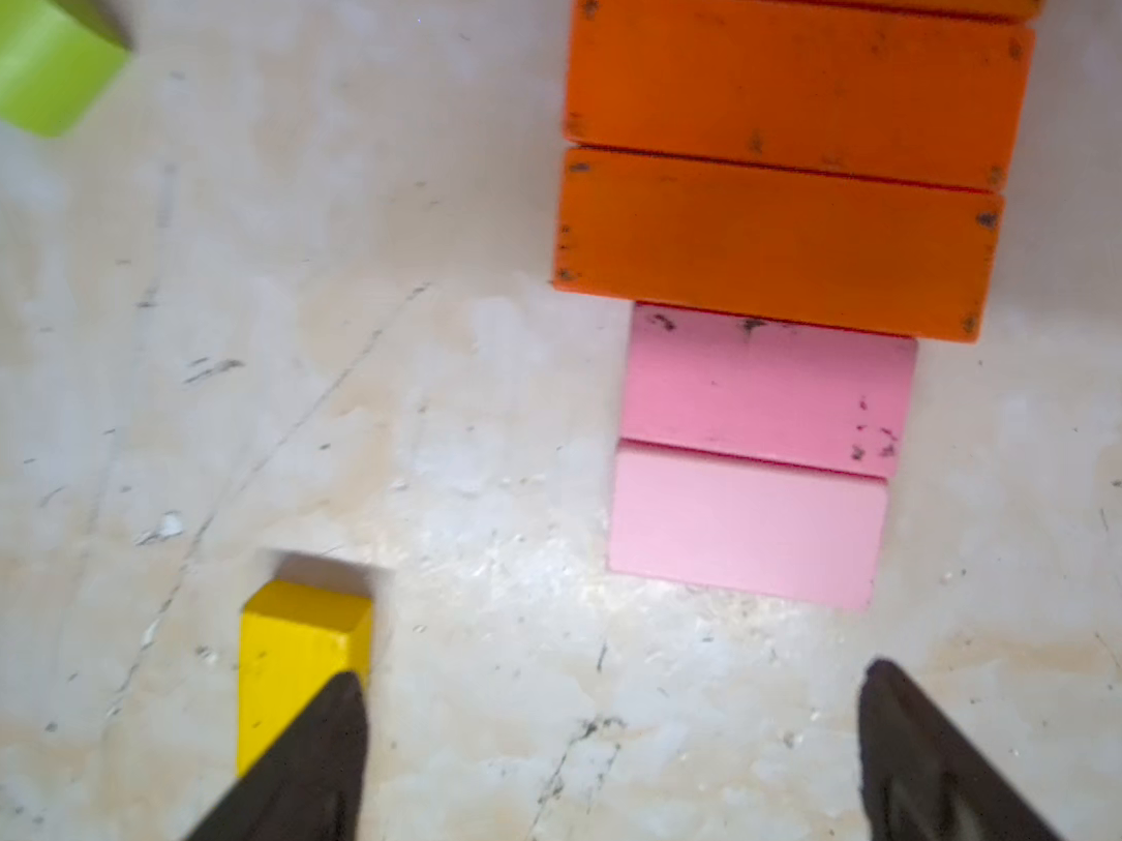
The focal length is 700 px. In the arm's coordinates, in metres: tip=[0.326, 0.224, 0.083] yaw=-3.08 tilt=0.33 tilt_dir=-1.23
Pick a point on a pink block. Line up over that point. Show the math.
Pink block: at (722, 522)
Where the gripper would land: (627, 523)
Gap right in the picture ≈ 0.021 m
Gap up in the picture ≈ 0.002 m
Picture right, in the arm's axes = (cos(yaw), sin(yaw)) = (cos(-3.08), sin(-3.08)) = (-0.998, -0.062)
Picture up, in the arm's axes = (-sin(yaw), cos(yaw)) = (0.062, -0.998)
Move = gap right × picture right + gap up × picture up = 0.021 × (-0.998, -0.062) + 0.002 × (0.062, -0.998) = (-0.021, -0.003) m
Goal = tip + move = (0.326, 0.224) + (-0.021, -0.003) = (0.305, 0.221) m
Distance to move = √((-0.021)² + (-0.003)²) = 0.021 m
Lined up before the move (within 0.02 m)? 0.021 ≥ 0.02, so no
